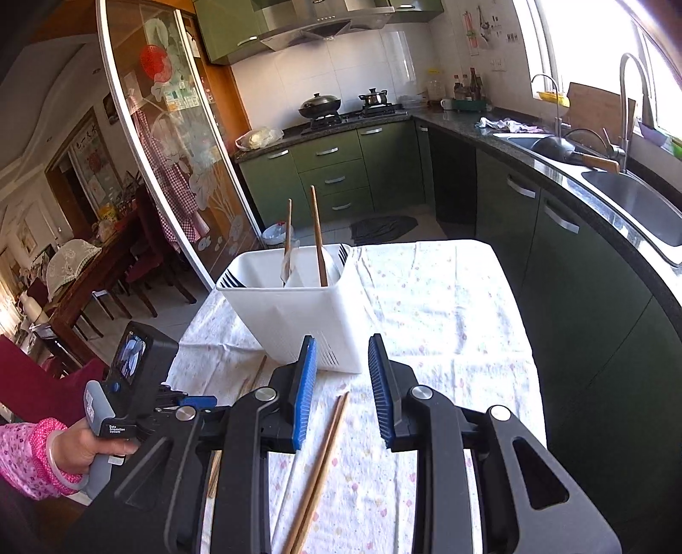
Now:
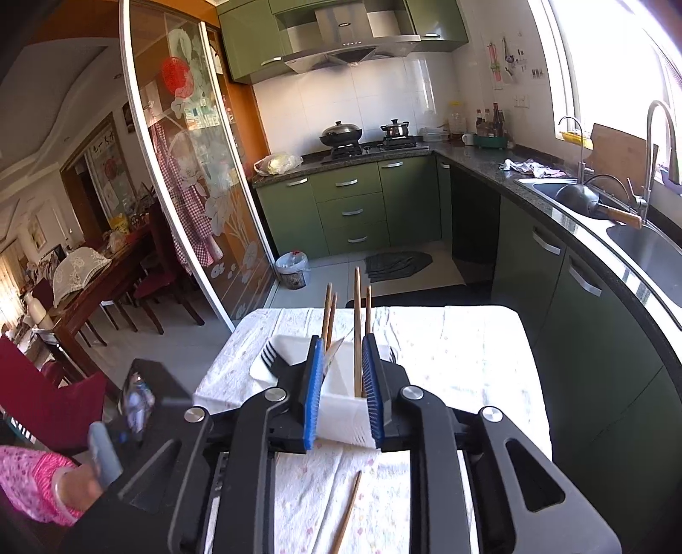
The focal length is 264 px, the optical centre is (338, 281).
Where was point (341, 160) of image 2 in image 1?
[321, 130]
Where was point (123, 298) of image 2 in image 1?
[116, 287]
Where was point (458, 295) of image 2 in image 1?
hidden
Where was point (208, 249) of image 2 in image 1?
[194, 224]
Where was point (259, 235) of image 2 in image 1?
[244, 209]
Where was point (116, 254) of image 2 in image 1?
[105, 242]
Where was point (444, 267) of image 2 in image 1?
[429, 229]
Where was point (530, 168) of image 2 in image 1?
[506, 124]
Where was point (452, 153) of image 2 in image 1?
[430, 117]
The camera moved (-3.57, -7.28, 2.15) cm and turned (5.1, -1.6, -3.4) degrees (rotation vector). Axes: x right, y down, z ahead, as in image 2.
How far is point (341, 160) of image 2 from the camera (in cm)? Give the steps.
In image 1: (321, 130)
Lens distortion: too large to triangulate
Depth ≈ 163.7 cm
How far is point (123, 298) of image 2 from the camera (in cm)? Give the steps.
In image 1: (116, 287)
Lens distortion: too large to triangulate
Depth ≈ 236.3 cm
